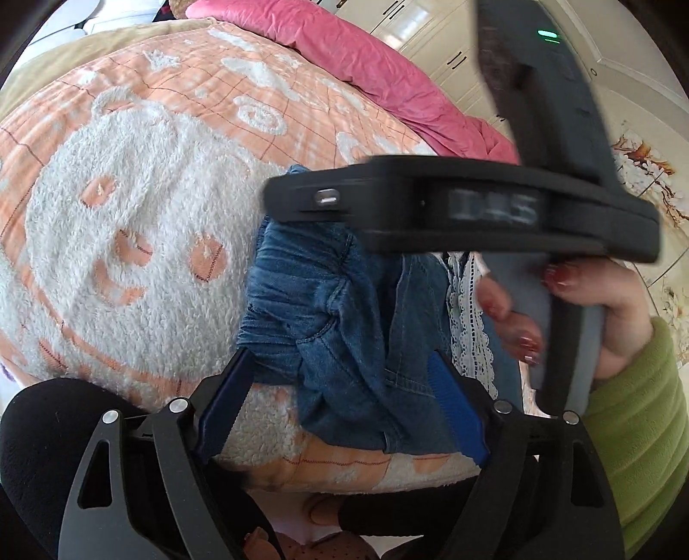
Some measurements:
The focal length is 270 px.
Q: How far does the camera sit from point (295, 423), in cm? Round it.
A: 13
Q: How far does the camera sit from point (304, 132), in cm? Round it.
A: 27
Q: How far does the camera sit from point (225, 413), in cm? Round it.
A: 8
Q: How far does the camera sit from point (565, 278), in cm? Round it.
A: 6
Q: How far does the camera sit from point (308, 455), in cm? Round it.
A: 13
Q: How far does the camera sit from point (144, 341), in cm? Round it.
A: 10
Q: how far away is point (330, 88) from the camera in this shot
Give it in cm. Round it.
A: 44
